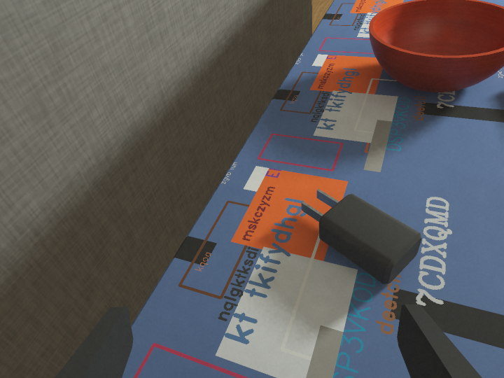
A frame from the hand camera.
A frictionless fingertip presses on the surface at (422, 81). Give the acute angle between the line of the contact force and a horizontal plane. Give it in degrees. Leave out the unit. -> 32
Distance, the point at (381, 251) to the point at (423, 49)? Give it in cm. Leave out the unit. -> 22.7
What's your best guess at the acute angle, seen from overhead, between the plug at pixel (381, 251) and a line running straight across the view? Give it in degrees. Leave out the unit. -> 48
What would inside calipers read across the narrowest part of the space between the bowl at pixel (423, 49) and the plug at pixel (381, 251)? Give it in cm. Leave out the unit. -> 11.4
